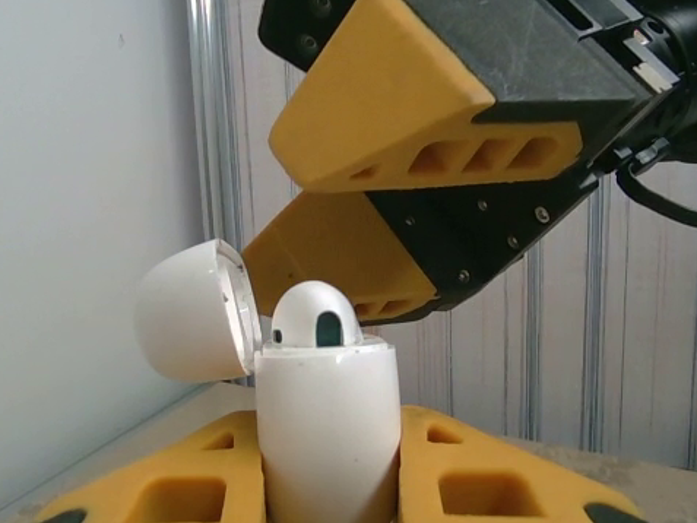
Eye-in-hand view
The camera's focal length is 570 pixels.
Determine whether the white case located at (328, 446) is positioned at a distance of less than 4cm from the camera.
No
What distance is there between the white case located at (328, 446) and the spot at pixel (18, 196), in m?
About 0.718m
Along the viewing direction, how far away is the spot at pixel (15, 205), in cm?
About 66.0cm
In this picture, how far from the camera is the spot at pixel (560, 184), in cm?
About 15.9cm
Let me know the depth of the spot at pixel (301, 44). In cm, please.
About 19.9cm
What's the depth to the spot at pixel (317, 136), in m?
About 0.109m
